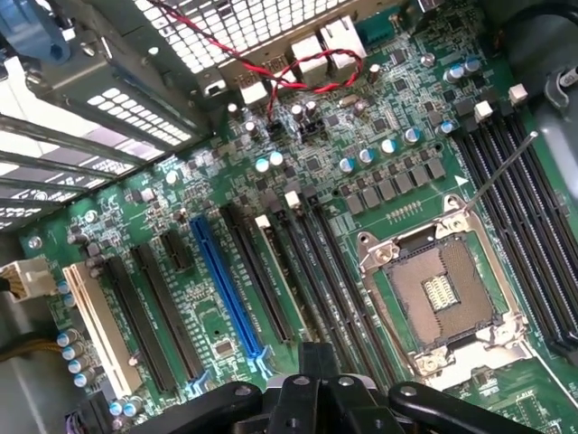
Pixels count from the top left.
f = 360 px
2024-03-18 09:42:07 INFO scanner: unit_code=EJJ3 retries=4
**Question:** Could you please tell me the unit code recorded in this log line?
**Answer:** EJJ3

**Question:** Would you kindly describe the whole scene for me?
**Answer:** The photo looks down into an open computer case with a green circuit board full of slots, capacitors and connectors. A square socket in a shiny frame sits on the right, and a twisted red and black wire runs across the top. Part of a black gripper shows at the bottom edge.

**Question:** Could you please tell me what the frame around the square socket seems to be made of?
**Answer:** The frame around the square socket seems to be made of metal.

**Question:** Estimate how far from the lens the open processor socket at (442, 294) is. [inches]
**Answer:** Estimated at 8.4 inches.

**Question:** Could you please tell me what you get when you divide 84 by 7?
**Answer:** Dividing 84 by 7 gives 12.

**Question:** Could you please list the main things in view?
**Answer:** Motherboard, processor socket, memory slots, expansion slots, capacitors, wires, case, black gripper

